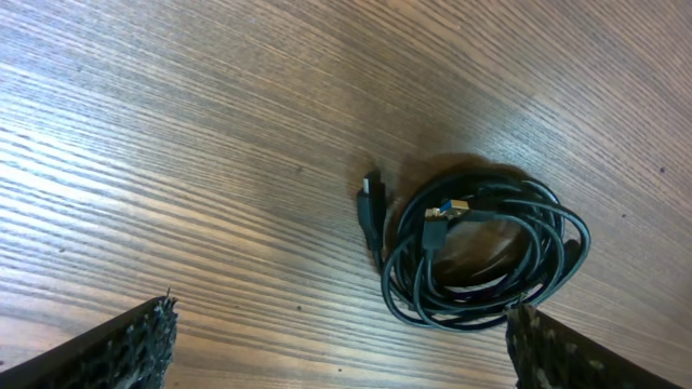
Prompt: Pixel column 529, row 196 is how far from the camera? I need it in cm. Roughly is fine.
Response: 21 cm

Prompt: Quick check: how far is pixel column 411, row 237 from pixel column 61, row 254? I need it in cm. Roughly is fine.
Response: 20 cm

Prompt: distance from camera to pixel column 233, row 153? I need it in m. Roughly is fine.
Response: 0.19 m

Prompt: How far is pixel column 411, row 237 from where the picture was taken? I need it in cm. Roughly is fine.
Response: 21 cm

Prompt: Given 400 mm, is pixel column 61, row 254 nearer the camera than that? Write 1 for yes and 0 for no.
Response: 1

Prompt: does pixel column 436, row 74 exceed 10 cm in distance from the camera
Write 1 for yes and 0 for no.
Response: 1

